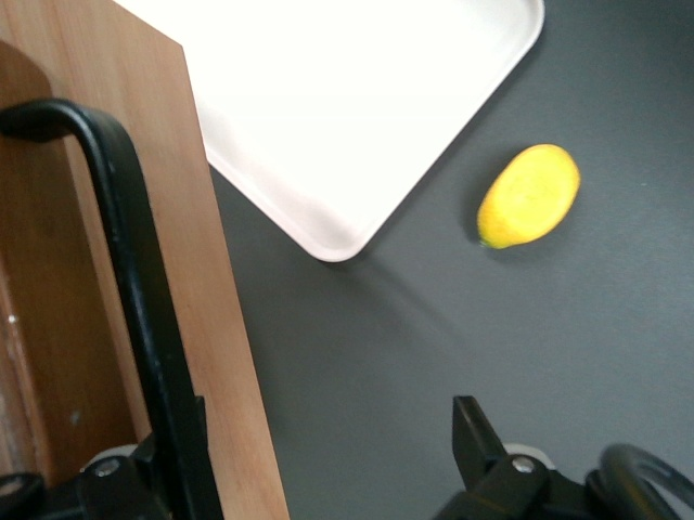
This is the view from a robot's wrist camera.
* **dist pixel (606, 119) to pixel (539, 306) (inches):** 6.0
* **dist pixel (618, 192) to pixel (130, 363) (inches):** 13.5
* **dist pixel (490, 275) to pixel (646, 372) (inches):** 5.6
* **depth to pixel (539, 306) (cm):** 34.1
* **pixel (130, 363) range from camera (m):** 0.145
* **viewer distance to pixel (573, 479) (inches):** 13.8
